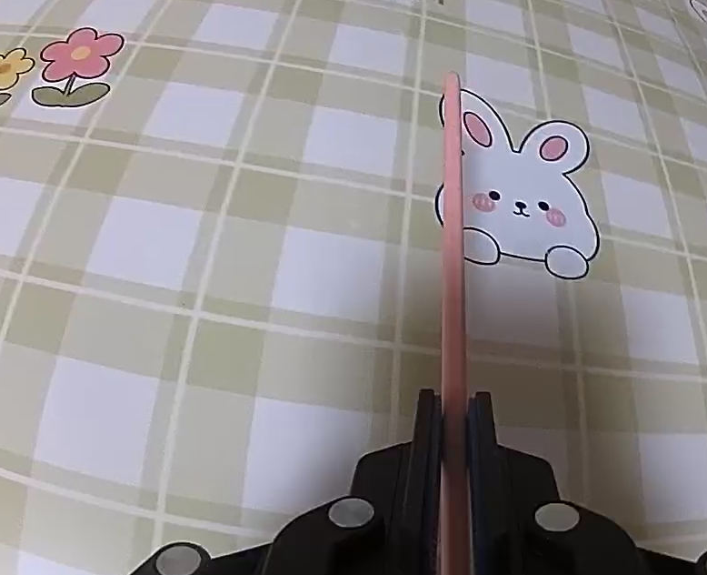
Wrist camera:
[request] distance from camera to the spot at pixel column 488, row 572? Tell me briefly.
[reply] 7.3 cm or so.
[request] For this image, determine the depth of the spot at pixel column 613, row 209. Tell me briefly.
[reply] Approximately 22.5 cm.
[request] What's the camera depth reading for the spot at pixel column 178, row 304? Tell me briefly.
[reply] 17.5 cm from the camera.
